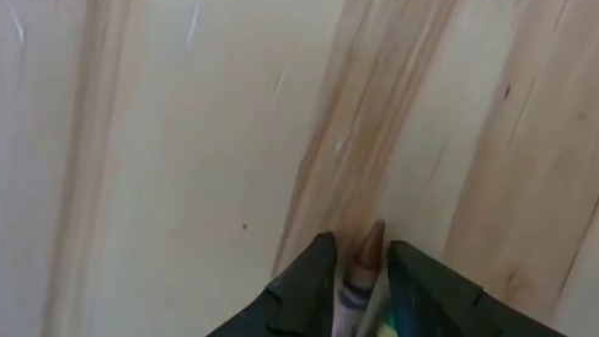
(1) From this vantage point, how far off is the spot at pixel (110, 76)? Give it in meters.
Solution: 0.092 m
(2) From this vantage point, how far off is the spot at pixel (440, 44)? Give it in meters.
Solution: 0.093 m
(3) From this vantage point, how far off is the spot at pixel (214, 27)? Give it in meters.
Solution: 0.090 m
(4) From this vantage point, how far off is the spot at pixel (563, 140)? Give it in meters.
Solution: 0.098 m
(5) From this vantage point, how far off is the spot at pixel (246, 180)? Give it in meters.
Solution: 0.096 m
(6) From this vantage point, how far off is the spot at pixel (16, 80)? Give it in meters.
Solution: 0.092 m
